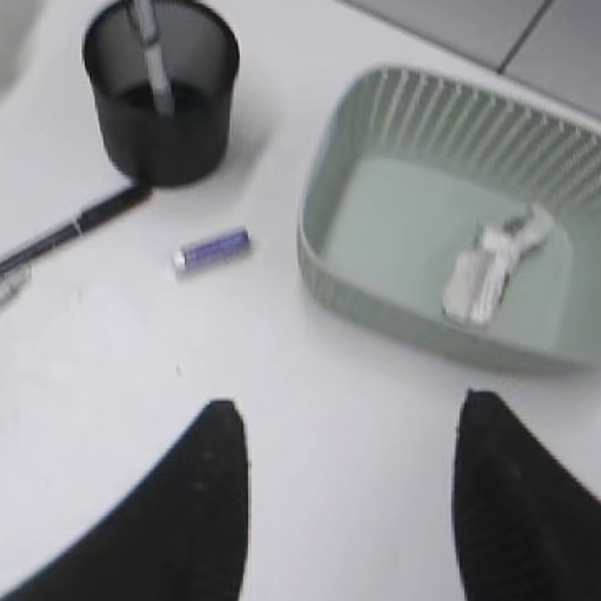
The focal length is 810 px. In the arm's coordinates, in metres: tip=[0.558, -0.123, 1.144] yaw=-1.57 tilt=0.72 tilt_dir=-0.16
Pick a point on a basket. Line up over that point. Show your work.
Basket: at (430, 158)
Going straight down, the gripper lands at: (254, 511)
Error right in the picture ≈ 0.113 m
Error up in the picture ≈ 0.229 m
Picture right, in the arm's axes = (cos(yaw), sin(yaw)) = (cos(-1.57), sin(-1.57)) = (0.001, -1.000)
Picture up, in the arm's axes = (-sin(yaw), cos(yaw)) = (1.000, 0.001)
Move = error right × picture right + error up × picture up = 0.113 × (0.001, -1.000) + 0.229 × (1.000, 0.001) = (0.229, -0.113) m
New position = tip + move = (0.558, -0.123) + (0.229, -0.113) = (0.787, -0.236) m
Length of the move = √(0.229² + (-0.113)²) = 0.255 m
Lined up already (within 0.02 m)? 0.255 ≥ 0.02, so no
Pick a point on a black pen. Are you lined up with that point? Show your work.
Black pen: at (137, 193)
Going straight down, the gripper lands at: (254, 511)
Error right in the picture ≈ -0.077 m
Error up in the picture ≈ 0.193 m
Picture right, in the arm's axes = (cos(yaw), sin(yaw)) = (cos(-1.57), sin(-1.57)) = (0.001, -1.000)
Picture up, in the arm's axes = (-sin(yaw), cos(yaw)) = (1.000, 0.001)
Move = error right × picture right + error up × picture up = -0.077 × (0.001, -1.000) + 0.193 × (1.000, 0.001) = (0.193, 0.077) m
New position = tip + move = (0.558, -0.123) + (0.193, 0.077) = (0.751, -0.046) m
Length of the move = √(0.193² + 0.077²) = 0.208 m
Lined up (within 0.02 m)? 0.208 ≥ 0.02, so no
